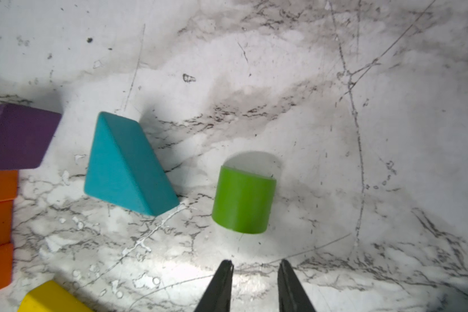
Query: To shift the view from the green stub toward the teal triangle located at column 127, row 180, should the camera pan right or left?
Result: left
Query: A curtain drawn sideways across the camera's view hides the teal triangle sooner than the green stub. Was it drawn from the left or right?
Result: left
